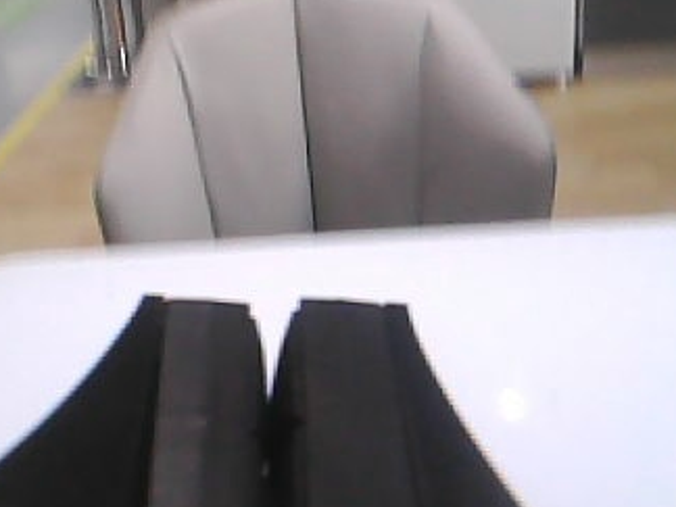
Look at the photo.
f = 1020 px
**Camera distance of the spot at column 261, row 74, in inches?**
About 44.8 in from the camera.

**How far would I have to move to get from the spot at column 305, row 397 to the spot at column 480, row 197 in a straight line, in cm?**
I get 103.0 cm.

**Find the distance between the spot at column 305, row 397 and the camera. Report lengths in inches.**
The camera is 3.8 in from the spot at column 305, row 397.

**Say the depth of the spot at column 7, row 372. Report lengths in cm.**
I'd estimate 75.7 cm.

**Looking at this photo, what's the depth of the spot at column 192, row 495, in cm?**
Estimated at 8.3 cm.

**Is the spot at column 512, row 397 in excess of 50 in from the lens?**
No.

